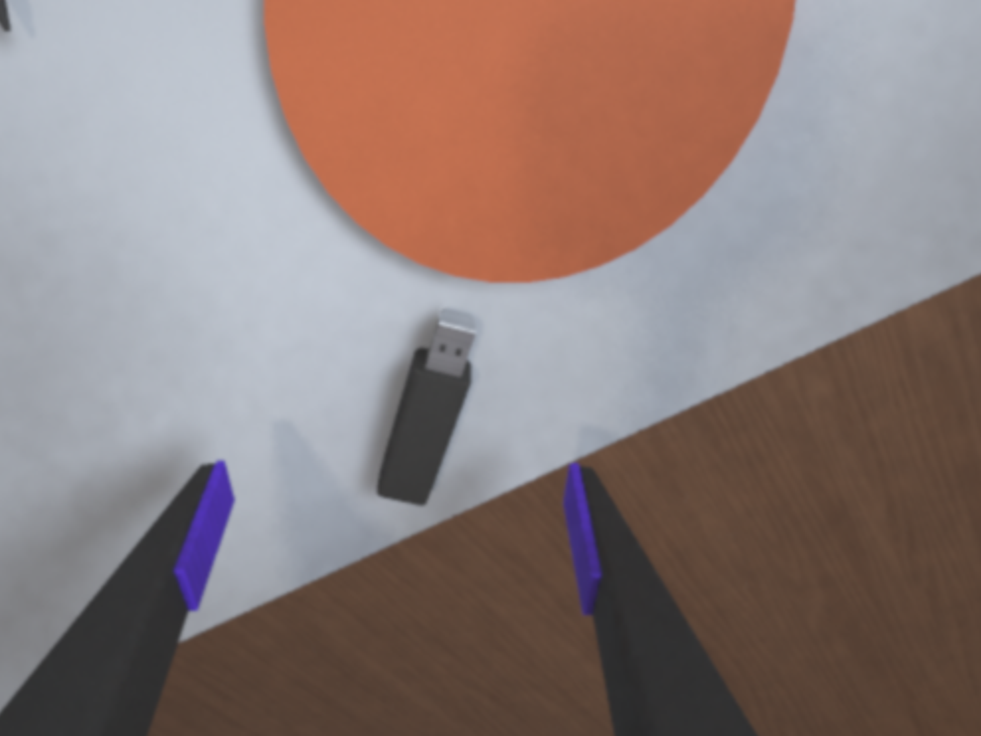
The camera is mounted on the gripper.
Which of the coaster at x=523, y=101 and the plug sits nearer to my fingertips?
the plug
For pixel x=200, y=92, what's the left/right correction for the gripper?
3.5 centimeters left
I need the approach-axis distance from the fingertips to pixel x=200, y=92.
2.9 centimeters
